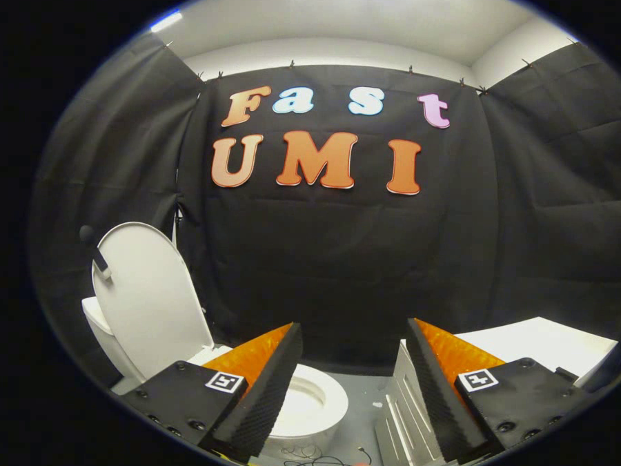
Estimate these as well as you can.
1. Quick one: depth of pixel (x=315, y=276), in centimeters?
112.0 centimeters
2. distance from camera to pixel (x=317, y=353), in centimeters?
116.0 centimeters
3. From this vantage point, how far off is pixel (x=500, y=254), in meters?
0.852 meters
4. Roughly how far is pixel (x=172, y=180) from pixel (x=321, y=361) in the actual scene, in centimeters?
156.8 centimeters
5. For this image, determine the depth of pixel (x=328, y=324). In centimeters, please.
112.6 centimeters
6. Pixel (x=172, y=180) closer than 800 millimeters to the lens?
no
